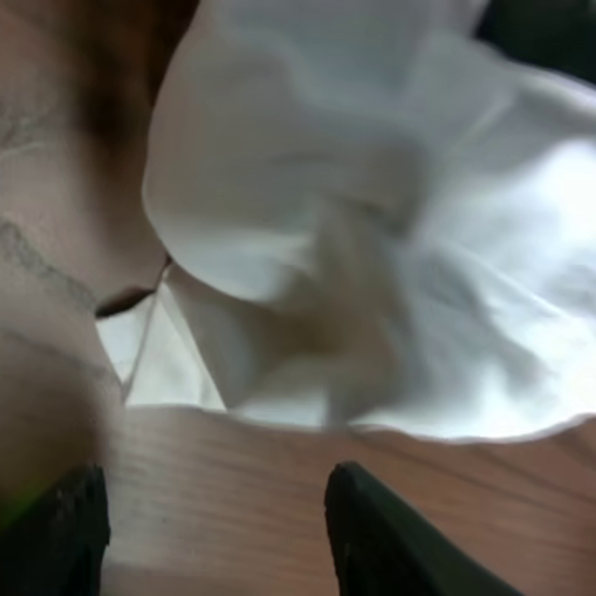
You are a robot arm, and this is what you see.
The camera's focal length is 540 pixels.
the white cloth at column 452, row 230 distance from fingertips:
10.3 centimeters
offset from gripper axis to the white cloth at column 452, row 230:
right by 6.7 centimeters, then up by 2.3 centimeters
